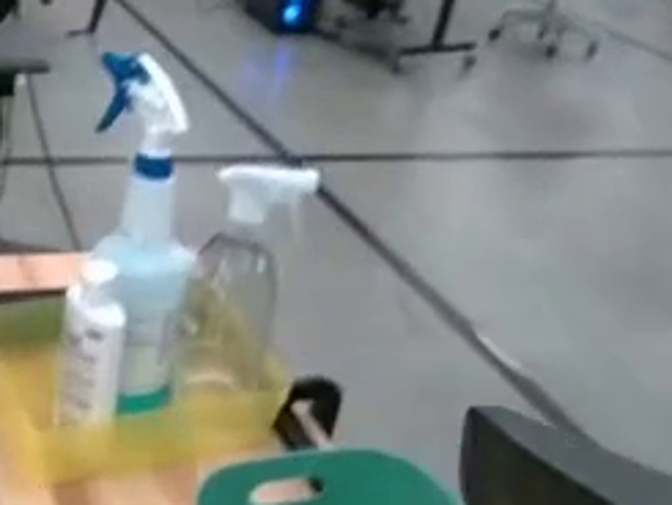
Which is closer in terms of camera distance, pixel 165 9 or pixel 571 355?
pixel 571 355

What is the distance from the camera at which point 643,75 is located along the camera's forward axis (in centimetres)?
649.7

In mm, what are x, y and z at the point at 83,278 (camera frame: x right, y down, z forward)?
(-199, 20, 685)

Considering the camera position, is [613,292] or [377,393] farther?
[613,292]

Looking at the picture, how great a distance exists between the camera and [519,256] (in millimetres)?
3608

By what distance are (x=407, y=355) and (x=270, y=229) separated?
6.680 feet

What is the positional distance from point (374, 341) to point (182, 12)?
359.2 cm

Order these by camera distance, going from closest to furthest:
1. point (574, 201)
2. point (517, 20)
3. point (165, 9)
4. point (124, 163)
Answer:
point (124, 163) < point (574, 201) < point (165, 9) < point (517, 20)

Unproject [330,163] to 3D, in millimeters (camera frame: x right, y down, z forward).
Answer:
(-42, -388, 4011)

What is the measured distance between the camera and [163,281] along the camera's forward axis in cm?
75.3

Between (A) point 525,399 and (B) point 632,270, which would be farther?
(B) point 632,270

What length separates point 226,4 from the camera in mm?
6020

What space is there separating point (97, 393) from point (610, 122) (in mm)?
5049

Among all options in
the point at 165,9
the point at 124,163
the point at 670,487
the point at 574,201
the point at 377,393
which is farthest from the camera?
the point at 165,9

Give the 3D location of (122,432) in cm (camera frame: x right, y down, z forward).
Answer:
(-17.8, 15.1, 72.5)

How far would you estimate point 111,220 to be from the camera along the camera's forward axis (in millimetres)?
2986

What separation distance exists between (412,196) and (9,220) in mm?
1753

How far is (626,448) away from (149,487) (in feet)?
7.013

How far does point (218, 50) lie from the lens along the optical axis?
16.756ft

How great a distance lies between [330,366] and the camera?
2623 millimetres

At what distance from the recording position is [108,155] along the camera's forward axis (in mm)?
3484

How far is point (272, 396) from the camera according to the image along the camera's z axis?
807 millimetres

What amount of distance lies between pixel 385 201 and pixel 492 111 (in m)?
1.640
